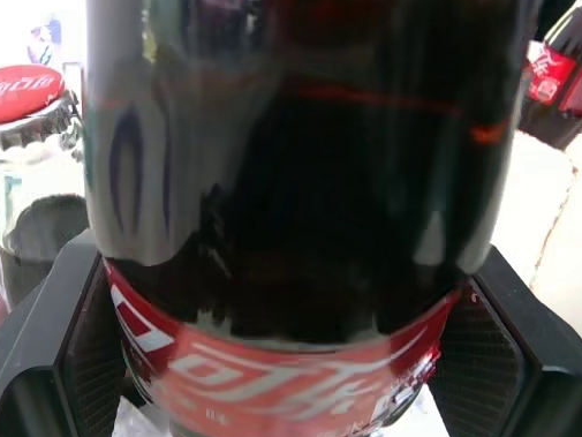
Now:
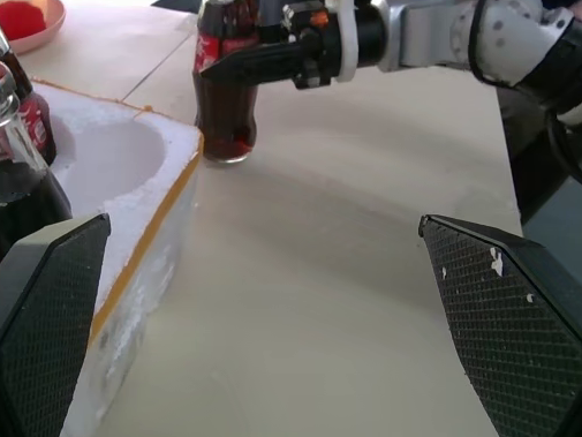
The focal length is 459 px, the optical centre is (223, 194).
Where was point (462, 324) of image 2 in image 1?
on the gripper
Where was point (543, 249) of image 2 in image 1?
on the gripper
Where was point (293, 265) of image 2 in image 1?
out of view
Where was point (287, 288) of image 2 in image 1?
out of view
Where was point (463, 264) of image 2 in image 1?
on the gripper
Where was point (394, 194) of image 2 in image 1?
out of view
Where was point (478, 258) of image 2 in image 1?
on the gripper
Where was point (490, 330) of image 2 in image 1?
on the gripper
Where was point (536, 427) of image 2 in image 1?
on the gripper
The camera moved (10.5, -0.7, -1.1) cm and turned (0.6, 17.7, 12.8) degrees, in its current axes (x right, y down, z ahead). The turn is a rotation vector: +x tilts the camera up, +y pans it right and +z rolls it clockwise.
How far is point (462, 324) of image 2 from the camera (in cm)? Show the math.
Same point in image 1: it moves with the camera, so can't triangulate
Depth by eye ≈ 8.7 cm
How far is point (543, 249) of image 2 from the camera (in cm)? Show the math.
Same point in image 1: it moves with the camera, so can't triangulate
Depth by eye ≈ 7.5 cm
